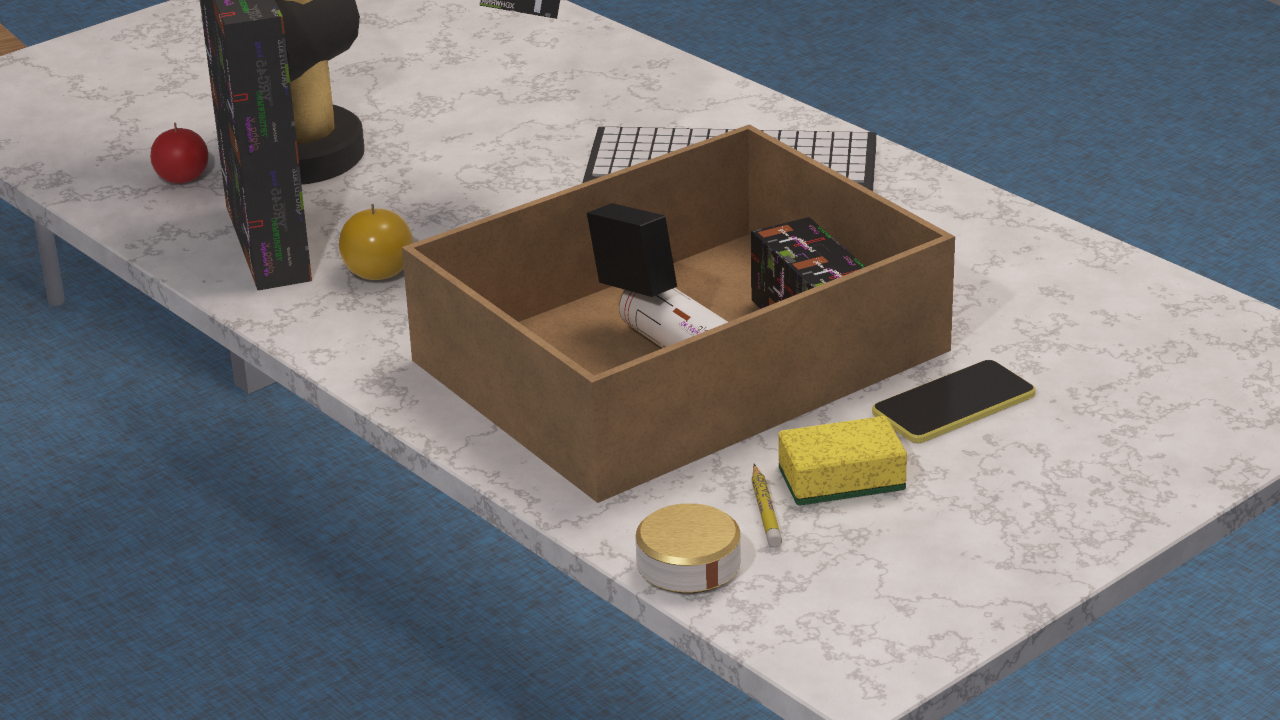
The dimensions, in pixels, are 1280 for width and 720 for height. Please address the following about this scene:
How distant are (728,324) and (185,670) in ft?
4.89

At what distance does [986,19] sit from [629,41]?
7.707ft

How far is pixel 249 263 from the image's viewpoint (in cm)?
249.7

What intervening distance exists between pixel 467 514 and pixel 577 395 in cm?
161.3

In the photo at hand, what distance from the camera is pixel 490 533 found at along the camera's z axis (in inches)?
143.62

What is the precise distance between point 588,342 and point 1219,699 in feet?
4.26

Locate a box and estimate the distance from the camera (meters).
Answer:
[632,249], 2.295 meters

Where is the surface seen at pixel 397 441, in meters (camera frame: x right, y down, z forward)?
(-0.215, 0.072, 2.238)

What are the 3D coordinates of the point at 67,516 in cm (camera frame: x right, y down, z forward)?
(-84.4, 23.1, 371.8)

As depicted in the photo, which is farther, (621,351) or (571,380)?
(621,351)

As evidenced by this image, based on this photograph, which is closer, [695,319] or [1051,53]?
[695,319]

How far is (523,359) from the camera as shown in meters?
2.16

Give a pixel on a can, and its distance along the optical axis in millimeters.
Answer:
(688, 548), 2016 millimeters

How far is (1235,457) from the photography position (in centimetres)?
216.7

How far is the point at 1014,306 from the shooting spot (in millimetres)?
2399

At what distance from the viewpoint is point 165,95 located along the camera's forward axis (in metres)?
2.87

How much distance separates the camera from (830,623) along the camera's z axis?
198.3 centimetres

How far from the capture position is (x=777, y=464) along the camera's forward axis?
85.79 inches

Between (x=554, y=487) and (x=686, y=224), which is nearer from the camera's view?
(x=554, y=487)
